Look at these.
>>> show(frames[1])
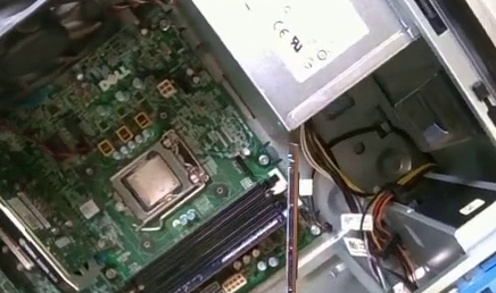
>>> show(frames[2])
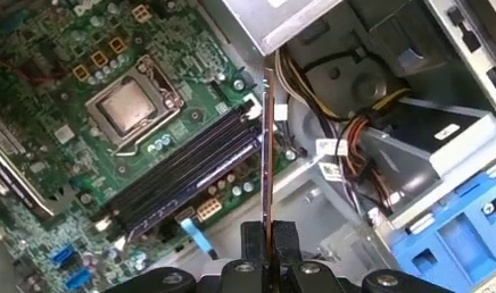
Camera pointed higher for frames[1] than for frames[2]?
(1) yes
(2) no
1
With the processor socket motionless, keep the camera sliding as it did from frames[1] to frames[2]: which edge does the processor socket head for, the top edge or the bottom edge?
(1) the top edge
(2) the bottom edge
1
